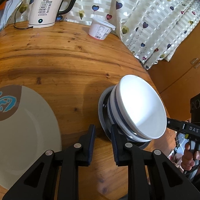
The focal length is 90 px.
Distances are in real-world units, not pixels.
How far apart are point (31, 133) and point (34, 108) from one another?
3.5 cm

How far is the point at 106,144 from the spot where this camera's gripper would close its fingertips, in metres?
0.048

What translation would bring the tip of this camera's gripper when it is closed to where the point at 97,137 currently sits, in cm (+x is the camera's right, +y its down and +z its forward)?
(-0.7, 2.6, 2.6)

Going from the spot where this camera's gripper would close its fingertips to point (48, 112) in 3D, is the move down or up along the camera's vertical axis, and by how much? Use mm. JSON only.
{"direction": "up", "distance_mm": 24}

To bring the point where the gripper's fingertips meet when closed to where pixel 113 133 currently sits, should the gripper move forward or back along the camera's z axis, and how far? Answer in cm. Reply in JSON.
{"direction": "back", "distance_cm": 3.4}

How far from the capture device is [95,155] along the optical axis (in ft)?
0.447

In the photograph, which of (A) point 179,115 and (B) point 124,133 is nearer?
(B) point 124,133

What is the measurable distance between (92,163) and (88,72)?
0.642 feet

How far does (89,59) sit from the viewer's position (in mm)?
260

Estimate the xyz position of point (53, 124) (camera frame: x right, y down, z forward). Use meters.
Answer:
(-0.058, 0.030, 0.106)

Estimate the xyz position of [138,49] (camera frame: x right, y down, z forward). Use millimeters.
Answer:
(400, -531, 822)

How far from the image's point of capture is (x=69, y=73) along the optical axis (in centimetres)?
20.1

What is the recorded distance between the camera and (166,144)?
0.738 feet

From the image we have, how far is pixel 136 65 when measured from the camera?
39.5cm

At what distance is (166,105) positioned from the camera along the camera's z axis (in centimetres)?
83.6

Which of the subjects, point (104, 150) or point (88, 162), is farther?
point (104, 150)

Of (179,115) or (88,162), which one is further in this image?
(179,115)

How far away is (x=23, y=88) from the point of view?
0.104 metres

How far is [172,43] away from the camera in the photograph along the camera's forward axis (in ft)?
1.941

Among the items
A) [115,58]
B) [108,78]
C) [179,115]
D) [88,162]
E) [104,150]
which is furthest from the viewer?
[179,115]

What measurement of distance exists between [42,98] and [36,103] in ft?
0.036

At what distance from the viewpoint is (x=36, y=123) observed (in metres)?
0.099

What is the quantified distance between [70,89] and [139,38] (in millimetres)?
885

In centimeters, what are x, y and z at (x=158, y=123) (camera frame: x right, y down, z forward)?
(10.0, 3.9, 13.7)

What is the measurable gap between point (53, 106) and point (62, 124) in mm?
34

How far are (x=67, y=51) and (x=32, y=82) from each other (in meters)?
0.146

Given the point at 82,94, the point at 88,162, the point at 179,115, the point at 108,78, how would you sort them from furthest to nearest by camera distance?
the point at 179,115 > the point at 108,78 > the point at 82,94 > the point at 88,162
